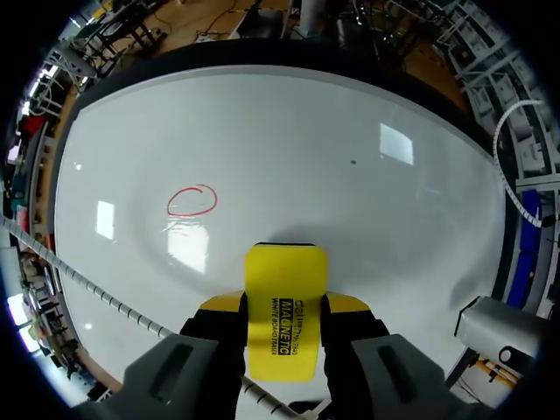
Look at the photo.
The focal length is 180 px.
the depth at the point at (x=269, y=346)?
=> 9.1 cm
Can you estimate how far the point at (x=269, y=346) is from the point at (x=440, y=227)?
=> 19.9 cm
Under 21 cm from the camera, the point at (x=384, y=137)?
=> yes
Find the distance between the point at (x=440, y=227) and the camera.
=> 14.7 cm
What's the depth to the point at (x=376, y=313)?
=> 14.6 cm
